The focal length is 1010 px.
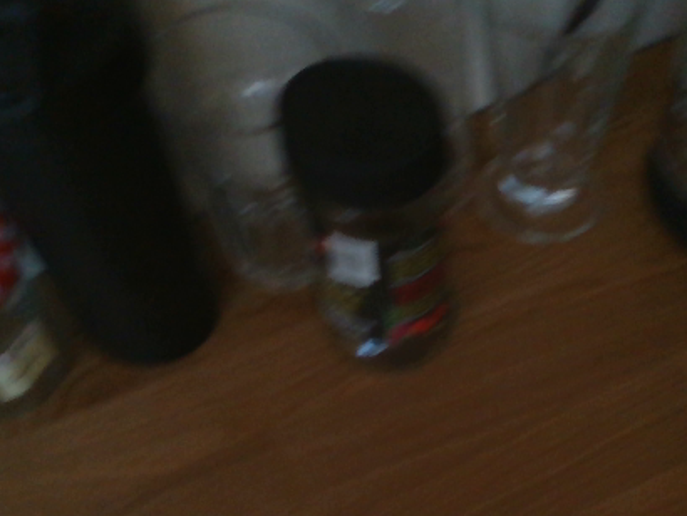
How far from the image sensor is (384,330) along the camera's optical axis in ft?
1.457

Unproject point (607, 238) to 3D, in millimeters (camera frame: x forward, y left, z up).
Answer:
(533, -139, 10)

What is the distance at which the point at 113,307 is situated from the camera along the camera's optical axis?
1.463ft

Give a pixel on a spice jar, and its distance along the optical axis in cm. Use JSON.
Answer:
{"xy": [382, 282], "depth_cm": 40.9}

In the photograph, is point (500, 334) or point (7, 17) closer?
point (7, 17)

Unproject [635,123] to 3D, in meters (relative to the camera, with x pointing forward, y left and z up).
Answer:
(0.581, -0.167, 0.077)

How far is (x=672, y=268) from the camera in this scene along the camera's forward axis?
20.47 inches

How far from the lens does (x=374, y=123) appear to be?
360 millimetres

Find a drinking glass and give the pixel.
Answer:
(542,106)

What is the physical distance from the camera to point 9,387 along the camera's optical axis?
1.512 feet

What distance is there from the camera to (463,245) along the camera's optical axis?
0.533m

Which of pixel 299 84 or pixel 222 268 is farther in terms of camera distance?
pixel 222 268

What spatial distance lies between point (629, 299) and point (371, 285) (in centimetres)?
16.6

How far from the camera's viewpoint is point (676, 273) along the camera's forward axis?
1.701 feet

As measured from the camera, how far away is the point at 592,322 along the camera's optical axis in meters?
0.503

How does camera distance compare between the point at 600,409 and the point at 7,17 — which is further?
the point at 600,409

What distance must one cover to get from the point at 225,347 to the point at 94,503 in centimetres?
9.6

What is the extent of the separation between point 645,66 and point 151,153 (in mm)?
340

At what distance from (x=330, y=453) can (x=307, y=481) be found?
18 millimetres
